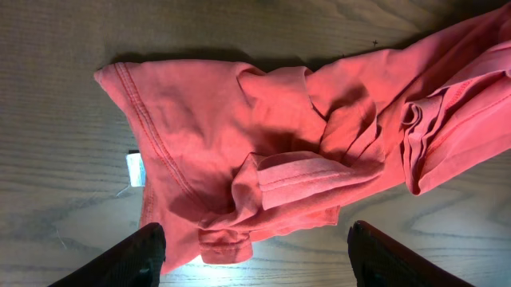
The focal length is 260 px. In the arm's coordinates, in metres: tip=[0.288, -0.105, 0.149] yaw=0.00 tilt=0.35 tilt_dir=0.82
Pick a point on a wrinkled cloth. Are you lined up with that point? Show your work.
Wrinkled cloth: at (272, 146)
Where the gripper would land: (219, 154)
Error right in the image ≈ 0.048 m
Error up in the image ≈ 0.003 m
Image right, in the arm's axes = (cos(yaw), sin(yaw)) = (cos(0.00), sin(0.00)) = (1.000, 0.000)
Image up, in the arm's axes = (-sin(yaw), cos(yaw)) = (0.000, 1.000)
Move = error right × image right + error up × image up = 0.048 × (1.000, 0.000) + 0.003 × (0.000, 1.000) = (0.048, 0.003) m
New position = tip + move = (0.288, -0.105) + (0.048, 0.003) = (0.336, -0.102) m
Length of the move = √(0.048² + 0.003²) = 0.048 m
Lined up (within 0.02 m)? 0.048 ≥ 0.02, so no
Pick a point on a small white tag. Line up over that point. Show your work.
Small white tag: at (133, 159)
Where the gripper would land: (219, 154)
Error right in the image ≈ -0.074 m
Error up in the image ≈ -0.009 m
Image right, in the arm's axes = (cos(yaw), sin(yaw)) = (cos(0.00), sin(0.00)) = (1.000, 0.000)
Image up, in the arm's axes = (-sin(yaw), cos(yaw)) = (0.000, 1.000)
Move = error right × image right + error up × image up = -0.074 × (1.000, 0.000) + (-0.009) × (0.000, 1.000) = (-0.074, -0.009) m
New position = tip + move = (0.288, -0.105) + (-0.074, -0.009) = (0.214, -0.114) m
Length of the move = √((-0.074)² + (-0.009)²) = 0.075 m
Lined up to begin with (within 0.02 m)? 0.075 ≥ 0.02, so no
